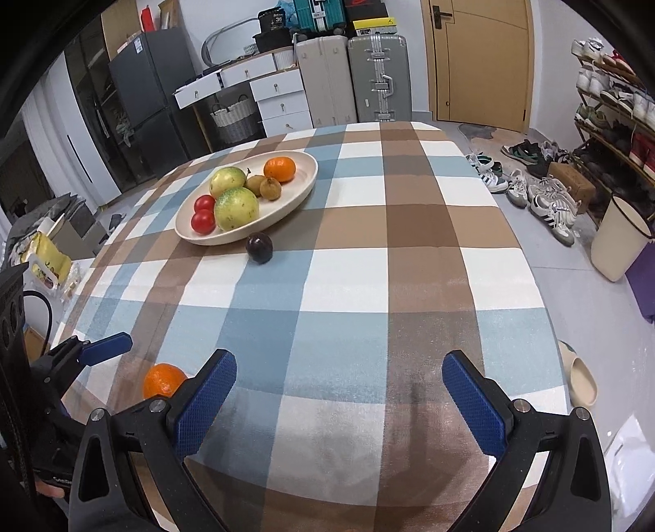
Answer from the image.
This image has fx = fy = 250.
Let's figure out how wide the dark plum at column 259, row 247 is.
A: 2.4cm B: 5.3cm
A
what is distance of the dark plum at column 259, row 247 to the camera
A: 21.4cm B: 5.2cm C: 10.6cm
A
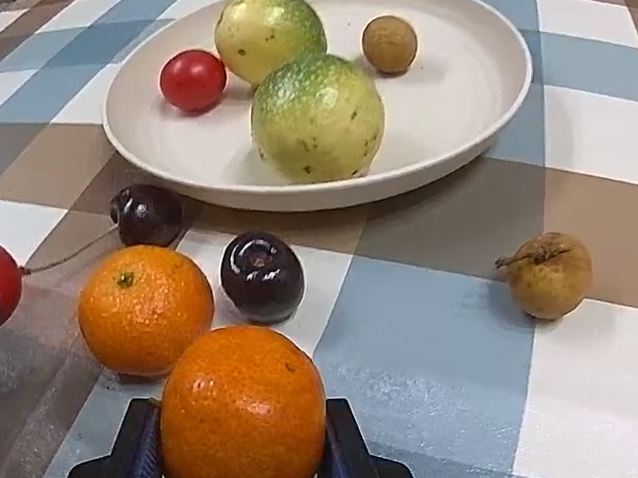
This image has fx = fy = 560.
Let's figure out how wide the small tomato at column 193, row 81 is.
A: 5.0cm B: 7.9cm C: 3.2cm
C
what is distance of the small tomato at column 193, row 81 to the camera
A: 24.9cm B: 15.3cm
A
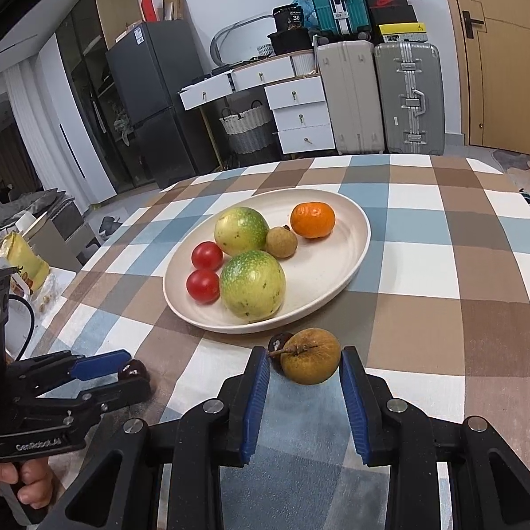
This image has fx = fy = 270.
Let's figure out how wide the brown longan at column 312, row 356 is.
2.8cm.
what is distance of the brown longan at column 312, row 356 to the camera
A: 18.9cm B: 11.1cm C: 6.6cm
B
